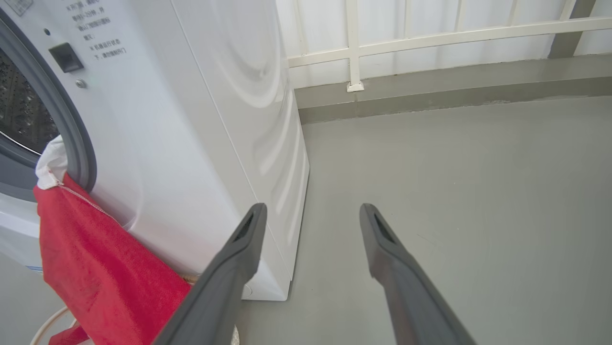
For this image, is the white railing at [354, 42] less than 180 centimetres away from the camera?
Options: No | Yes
Yes
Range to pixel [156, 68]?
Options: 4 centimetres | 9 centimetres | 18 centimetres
18 centimetres
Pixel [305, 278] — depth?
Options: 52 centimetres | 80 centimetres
52 centimetres
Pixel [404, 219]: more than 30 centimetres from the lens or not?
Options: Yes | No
Yes
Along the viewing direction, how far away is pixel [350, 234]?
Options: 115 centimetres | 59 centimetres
59 centimetres
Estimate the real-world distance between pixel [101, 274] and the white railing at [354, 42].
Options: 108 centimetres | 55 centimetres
108 centimetres
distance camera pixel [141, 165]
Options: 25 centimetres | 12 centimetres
25 centimetres
